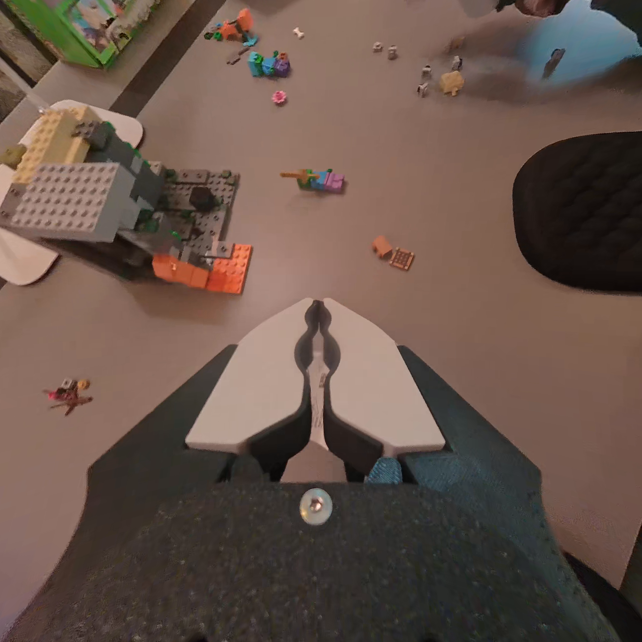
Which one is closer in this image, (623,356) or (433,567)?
(433,567)

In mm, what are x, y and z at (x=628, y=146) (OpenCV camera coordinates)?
(231, -131, 203)

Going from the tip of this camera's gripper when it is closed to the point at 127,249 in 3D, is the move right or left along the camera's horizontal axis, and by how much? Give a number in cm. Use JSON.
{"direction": "left", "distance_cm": 17.3}

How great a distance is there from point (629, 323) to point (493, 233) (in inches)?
4.37

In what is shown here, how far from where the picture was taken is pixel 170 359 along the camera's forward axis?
238 millimetres

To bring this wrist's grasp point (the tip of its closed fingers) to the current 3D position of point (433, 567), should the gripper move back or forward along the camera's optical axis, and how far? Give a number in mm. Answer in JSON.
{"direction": "back", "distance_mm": 101}

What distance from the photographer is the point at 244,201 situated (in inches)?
10.61

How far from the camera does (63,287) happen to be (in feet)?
0.90

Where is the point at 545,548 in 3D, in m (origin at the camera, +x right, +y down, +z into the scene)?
(0.040, 0.040, 0.048)

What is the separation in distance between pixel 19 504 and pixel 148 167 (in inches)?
12.44

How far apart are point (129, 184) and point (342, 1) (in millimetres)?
358

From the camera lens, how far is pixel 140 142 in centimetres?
31.3

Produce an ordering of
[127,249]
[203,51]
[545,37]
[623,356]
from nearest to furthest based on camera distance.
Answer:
[623,356] → [127,249] → [545,37] → [203,51]

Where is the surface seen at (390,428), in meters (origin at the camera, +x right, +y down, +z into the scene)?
(0.017, 0.027, 0.067)

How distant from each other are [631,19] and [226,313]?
407mm

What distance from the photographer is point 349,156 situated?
264 mm

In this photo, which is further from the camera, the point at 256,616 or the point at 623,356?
the point at 623,356

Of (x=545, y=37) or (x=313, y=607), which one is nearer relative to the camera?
(x=313, y=607)

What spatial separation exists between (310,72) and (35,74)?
2333 millimetres

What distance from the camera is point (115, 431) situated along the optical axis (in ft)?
0.75

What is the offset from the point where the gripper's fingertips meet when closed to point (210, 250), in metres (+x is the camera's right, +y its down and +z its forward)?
(-0.102, -0.057, 0.109)

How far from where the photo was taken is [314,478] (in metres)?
0.20

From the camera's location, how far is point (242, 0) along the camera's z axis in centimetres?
35.1

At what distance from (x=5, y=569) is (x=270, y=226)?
13.82 inches

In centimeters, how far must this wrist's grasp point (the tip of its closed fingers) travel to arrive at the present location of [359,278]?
9.8

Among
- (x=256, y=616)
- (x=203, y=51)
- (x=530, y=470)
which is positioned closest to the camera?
(x=256, y=616)

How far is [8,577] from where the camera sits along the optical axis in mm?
209
